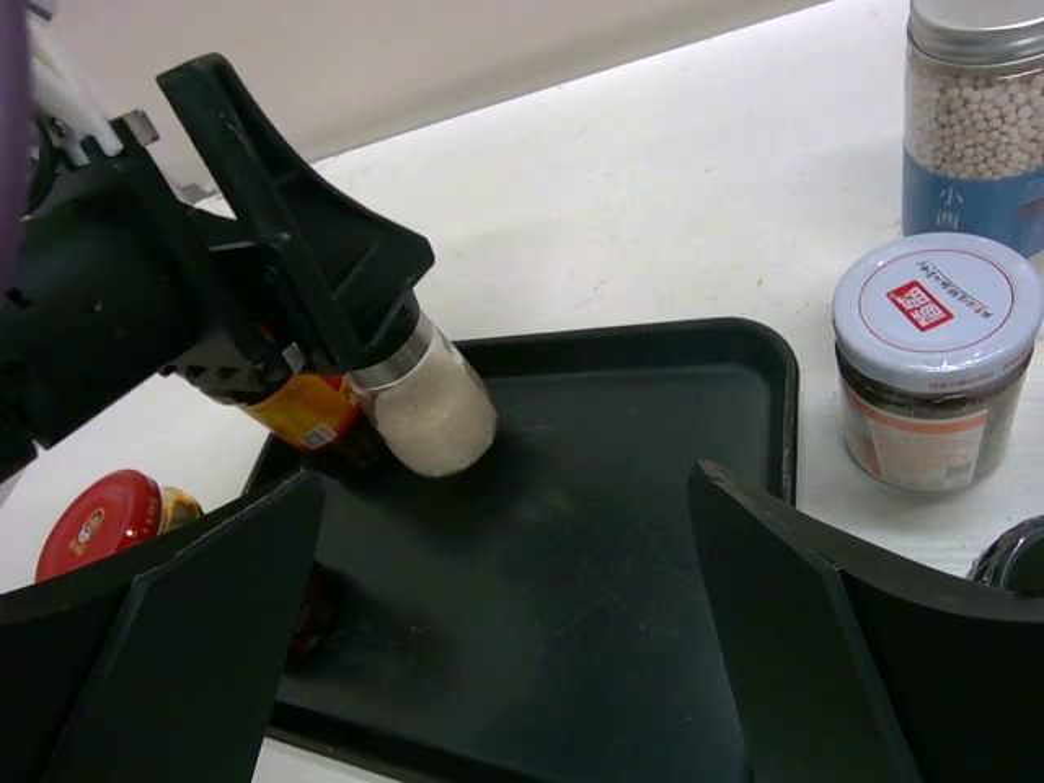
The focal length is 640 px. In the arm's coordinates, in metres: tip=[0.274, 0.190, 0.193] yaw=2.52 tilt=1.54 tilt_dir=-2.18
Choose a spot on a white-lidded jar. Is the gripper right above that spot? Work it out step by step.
White-lidded jar: at (935, 351)
Where the gripper would land: (694, 667)
Error right in the picture ≈ 0.113 m
Error up in the picture ≈ 0.059 m
Picture right, in the arm's axes = (cos(yaw), sin(yaw)) = (cos(2.52), sin(2.52)) = (-0.813, 0.582)
Picture up, in the arm's axes = (-sin(yaw), cos(yaw)) = (-0.582, -0.813)
Move = error right × picture right + error up × picture up = 0.113 × (-0.813, 0.582) + 0.059 × (-0.582, -0.813) = (-0.126, 0.018) m
Goal = tip + move = (0.274, 0.190) + (-0.126, 0.018) = (0.148, 0.208) m
Distance to move = √((-0.126)² + 0.018²) = 0.127 m
Lined up (within 0.02 m)? 0.127 ≥ 0.02, so no
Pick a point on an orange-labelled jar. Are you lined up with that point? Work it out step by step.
Orange-labelled jar: at (307, 408)
Where the gripper would land: (694, 667)
Error right in the picture ≈ -0.176 m
Error up in the picture ≈ 0.144 m
Picture right, in the arm's axes = (cos(yaw), sin(yaw)) = (cos(2.52), sin(2.52)) = (-0.813, 0.582)
Picture up, in the arm's axes = (-sin(yaw), cos(yaw)) = (-0.582, -0.813)
Move = error right × picture right + error up × picture up = -0.176 × (-0.813, 0.582) + 0.144 × (-0.582, -0.813) = (0.059, -0.220) m
Goal = tip + move = (0.274, 0.190) + (0.059, -0.220) = (0.333, -0.030) m
Distance to move = √(0.059² + (-0.220)²) = 0.228 m
Lined up (within 0.02 m)? 0.228 ≥ 0.02, so no
